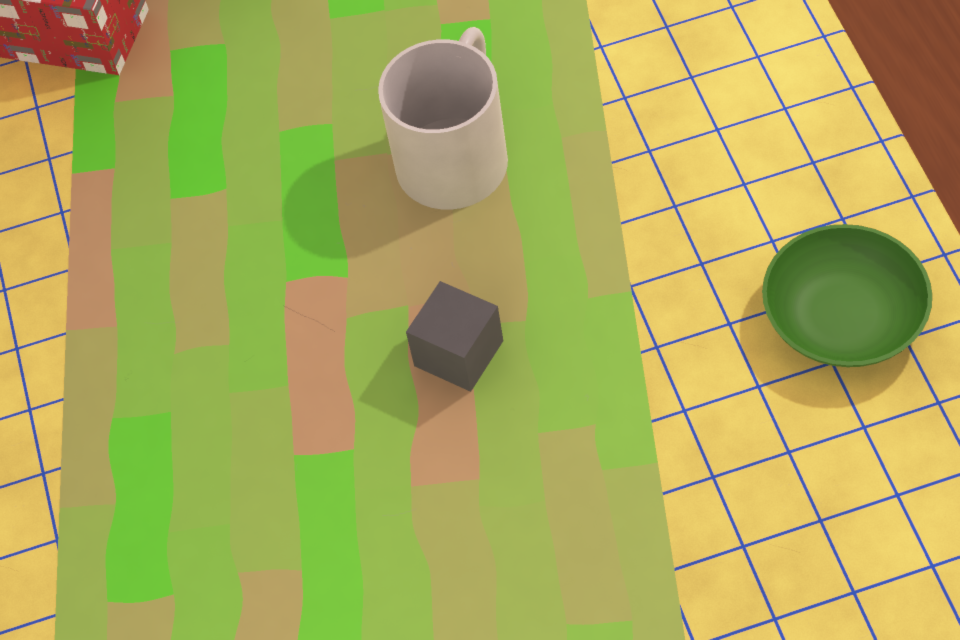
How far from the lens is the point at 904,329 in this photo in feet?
4.104

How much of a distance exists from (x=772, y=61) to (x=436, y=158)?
27.5 centimetres

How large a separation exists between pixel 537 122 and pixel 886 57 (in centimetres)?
97.8

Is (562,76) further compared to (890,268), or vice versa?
(562,76)

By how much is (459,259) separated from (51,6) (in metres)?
0.361

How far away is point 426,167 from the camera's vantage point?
51.60 inches

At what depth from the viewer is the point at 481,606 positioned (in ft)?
3.892

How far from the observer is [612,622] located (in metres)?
1.173

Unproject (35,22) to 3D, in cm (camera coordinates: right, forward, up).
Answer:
(-33.2, 141.3, 22.2)

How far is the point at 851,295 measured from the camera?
4.189 ft

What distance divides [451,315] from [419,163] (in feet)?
0.405

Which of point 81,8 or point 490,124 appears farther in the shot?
point 81,8

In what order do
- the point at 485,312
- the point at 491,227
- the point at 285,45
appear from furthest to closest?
the point at 285,45, the point at 491,227, the point at 485,312

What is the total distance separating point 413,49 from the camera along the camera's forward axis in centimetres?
131.6

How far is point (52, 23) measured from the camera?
1.409m

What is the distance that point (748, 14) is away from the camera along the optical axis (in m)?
1.420

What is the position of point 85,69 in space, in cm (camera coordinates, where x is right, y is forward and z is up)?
(-30.2, 145.0, 19.2)
